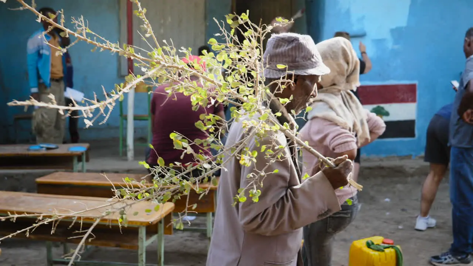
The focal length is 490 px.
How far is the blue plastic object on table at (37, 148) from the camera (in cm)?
499.2
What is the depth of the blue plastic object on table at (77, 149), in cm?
503.1
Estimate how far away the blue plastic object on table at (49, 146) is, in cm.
507.4
